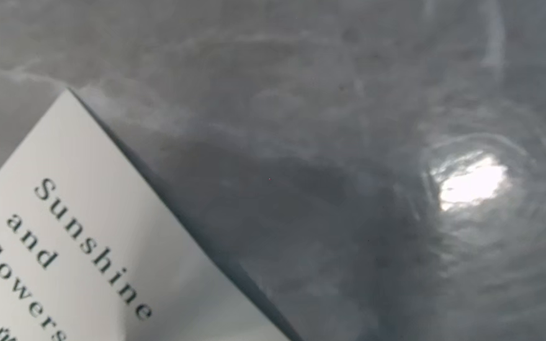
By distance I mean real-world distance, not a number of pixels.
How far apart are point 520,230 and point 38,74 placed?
10.5 centimetres

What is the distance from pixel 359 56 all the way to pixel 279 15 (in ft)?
0.055

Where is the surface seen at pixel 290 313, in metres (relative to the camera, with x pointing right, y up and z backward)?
(0.003, -0.030, -0.099)

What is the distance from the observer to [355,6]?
7.8cm

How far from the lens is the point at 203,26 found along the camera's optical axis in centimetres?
8.1

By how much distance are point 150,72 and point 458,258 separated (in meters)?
0.073

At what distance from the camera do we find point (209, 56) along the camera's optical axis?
83 mm

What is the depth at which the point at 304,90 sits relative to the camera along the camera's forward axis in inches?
3.28

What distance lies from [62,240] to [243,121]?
0.054 metres

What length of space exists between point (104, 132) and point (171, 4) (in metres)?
0.031

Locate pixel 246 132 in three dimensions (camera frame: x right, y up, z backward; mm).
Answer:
(-6, 8, -87)

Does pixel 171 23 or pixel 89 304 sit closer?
pixel 171 23

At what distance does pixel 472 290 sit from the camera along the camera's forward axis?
0.093 meters

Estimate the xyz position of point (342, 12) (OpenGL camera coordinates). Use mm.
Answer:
(13, 28, -78)

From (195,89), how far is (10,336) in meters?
0.086

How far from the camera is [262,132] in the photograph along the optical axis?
0.087 meters

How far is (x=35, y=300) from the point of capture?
0.106 metres

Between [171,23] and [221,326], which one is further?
[221,326]

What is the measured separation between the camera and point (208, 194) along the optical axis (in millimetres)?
92

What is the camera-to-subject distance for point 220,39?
3.22 inches
